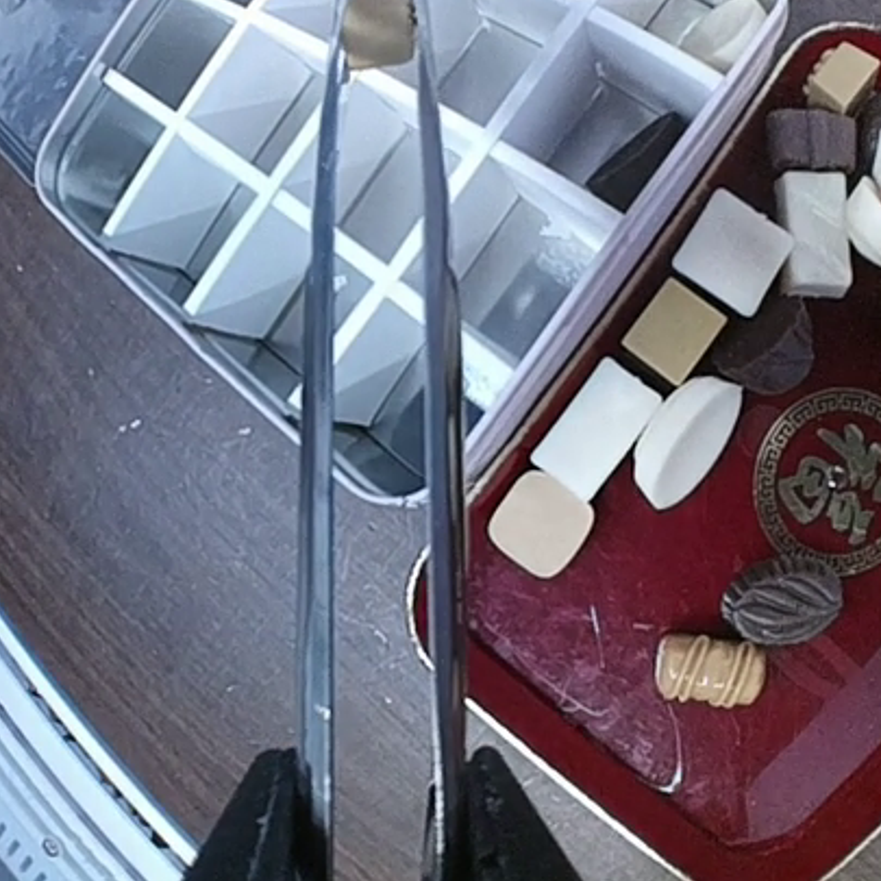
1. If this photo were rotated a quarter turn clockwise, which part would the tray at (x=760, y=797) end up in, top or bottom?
Bottom.
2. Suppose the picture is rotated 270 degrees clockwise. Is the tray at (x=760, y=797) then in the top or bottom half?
Top.
